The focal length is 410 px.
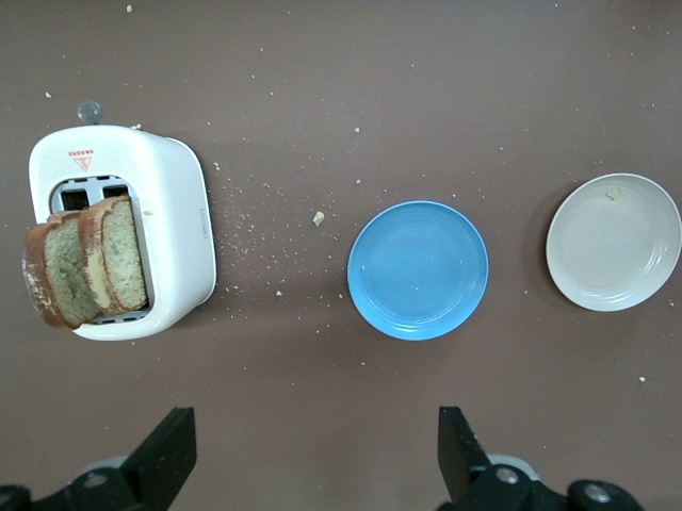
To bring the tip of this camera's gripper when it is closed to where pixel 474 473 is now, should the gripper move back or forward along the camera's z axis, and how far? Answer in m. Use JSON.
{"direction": "back", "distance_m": 0.053}

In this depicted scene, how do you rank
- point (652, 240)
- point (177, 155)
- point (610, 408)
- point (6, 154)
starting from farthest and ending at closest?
point (610, 408) > point (652, 240) > point (6, 154) > point (177, 155)

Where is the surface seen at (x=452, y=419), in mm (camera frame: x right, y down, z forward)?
(36, 53, 136)

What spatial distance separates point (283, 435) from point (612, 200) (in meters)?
0.597

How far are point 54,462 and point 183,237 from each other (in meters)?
0.457

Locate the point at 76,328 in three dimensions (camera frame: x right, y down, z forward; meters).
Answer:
(-0.253, 0.064, 0.386)

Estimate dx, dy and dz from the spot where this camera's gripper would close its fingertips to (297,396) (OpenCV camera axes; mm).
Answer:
(-60, 144, 459)

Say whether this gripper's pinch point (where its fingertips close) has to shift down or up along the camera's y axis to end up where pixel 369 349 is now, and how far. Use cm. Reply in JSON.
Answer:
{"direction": "down", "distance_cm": 7.1}

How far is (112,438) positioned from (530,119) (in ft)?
2.530

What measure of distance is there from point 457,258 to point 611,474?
0.452 metres

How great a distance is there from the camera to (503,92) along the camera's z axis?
1.853ft

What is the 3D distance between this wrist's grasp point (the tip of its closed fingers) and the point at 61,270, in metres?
0.324

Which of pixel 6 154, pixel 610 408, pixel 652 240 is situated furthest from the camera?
pixel 610 408

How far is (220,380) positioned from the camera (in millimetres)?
614

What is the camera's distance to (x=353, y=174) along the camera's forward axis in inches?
22.60

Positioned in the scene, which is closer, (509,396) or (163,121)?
(163,121)

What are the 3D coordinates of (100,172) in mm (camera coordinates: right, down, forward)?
(-241, -86, 405)

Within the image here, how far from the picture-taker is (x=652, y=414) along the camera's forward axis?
65.2 cm

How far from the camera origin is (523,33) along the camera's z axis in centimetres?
55.4

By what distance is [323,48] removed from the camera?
0.546 meters

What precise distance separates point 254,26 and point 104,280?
1.254 feet

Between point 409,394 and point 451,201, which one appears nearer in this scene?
point 451,201

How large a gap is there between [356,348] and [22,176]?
52.1 centimetres

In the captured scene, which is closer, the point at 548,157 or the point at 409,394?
the point at 548,157

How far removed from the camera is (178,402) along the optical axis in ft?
2.026

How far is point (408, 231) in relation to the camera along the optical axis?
0.582 metres

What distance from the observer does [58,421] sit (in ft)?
2.014
